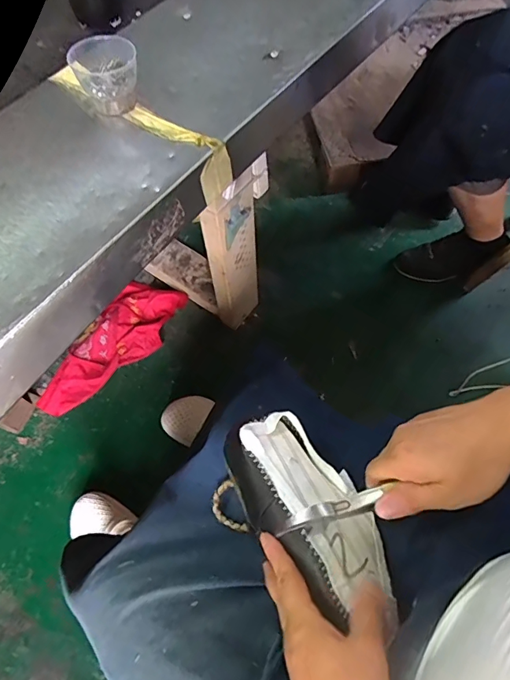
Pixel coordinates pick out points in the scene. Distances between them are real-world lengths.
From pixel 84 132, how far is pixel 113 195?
0.315ft

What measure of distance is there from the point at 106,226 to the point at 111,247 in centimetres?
2.1

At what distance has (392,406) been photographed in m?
1.028

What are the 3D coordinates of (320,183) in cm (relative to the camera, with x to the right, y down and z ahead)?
(20.2, -48.2, 137.7)

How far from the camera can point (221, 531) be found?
478mm

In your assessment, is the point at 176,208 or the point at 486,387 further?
the point at 486,387

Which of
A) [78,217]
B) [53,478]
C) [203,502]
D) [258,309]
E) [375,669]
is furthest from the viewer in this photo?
[258,309]

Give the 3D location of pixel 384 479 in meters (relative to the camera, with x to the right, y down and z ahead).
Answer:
(0.107, 0.115, 0.369)

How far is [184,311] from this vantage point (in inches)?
46.42

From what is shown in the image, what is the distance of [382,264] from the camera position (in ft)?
3.937

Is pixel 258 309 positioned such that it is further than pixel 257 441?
Yes

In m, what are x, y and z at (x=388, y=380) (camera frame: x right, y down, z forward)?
(0.316, 0.096, 1.055)

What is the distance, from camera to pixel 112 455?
100.4cm

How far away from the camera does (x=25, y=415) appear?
103.6 cm

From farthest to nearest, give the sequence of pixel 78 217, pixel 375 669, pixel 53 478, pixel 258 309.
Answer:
pixel 258 309, pixel 53 478, pixel 78 217, pixel 375 669

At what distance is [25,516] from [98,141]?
2.749ft

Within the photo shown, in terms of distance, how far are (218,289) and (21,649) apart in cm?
79.0

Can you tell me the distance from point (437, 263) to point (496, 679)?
40.52 inches

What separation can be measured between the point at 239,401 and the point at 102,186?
277 millimetres

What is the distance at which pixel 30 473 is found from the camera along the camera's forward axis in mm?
996

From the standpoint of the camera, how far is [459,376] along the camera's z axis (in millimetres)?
1043

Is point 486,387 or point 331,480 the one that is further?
point 486,387

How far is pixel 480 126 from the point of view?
0.726 m
